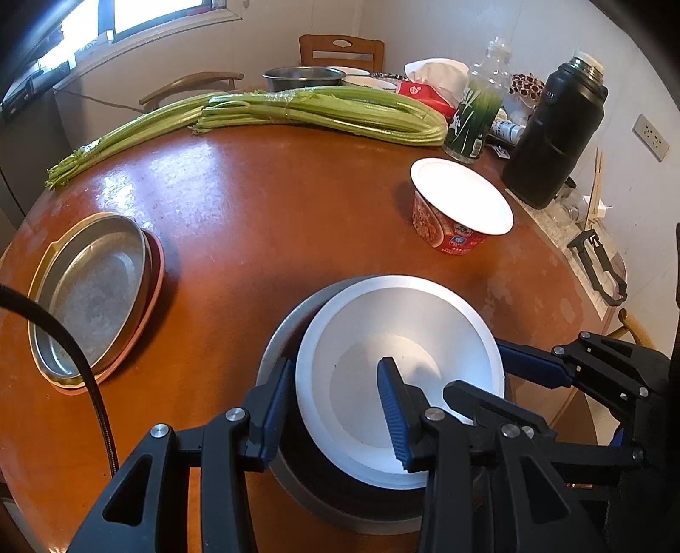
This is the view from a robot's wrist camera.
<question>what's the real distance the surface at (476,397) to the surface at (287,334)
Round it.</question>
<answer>~4in</answer>
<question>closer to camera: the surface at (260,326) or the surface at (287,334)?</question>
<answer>the surface at (287,334)</answer>
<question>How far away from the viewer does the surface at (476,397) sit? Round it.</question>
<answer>~4in</answer>
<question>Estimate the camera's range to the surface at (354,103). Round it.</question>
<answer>~12in</answer>
